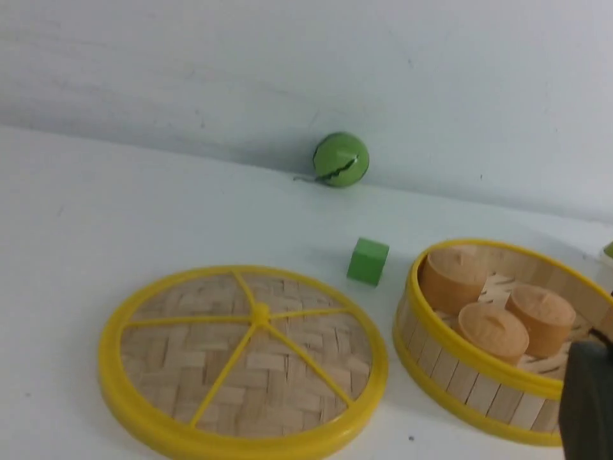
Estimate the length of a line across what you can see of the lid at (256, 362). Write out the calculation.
Real span ≈ 20.9 cm
Opposite edges: (100, 364), (386, 361)
Span in the image = √((386 - 100)² + (364 - 361)²) = 286 px
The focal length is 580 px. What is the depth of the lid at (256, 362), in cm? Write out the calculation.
Distance = focal length · real span / span in the image = 580 · 20.9 / 286 = 42.4 cm
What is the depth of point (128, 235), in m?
0.55
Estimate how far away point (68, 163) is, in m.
0.63
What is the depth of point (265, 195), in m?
0.69
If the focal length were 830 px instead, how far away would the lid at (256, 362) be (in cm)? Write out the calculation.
Distance = focal length · real span / span in the image = 830 · 20.9 / 286 = 60.7 cm
